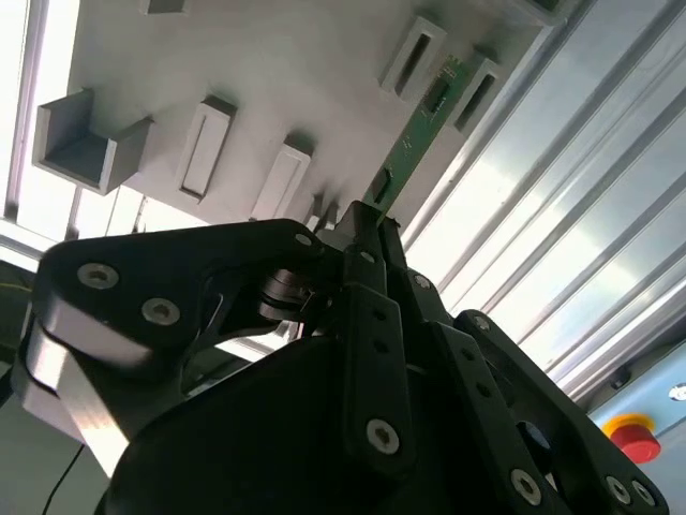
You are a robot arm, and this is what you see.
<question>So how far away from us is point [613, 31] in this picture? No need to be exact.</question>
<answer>~21 centimeters</answer>
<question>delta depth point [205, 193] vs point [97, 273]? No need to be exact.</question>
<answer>~18 centimeters</answer>
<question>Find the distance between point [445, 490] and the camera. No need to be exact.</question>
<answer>~7 centimeters</answer>
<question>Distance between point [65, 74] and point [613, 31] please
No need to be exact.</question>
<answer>~29 centimeters</answer>
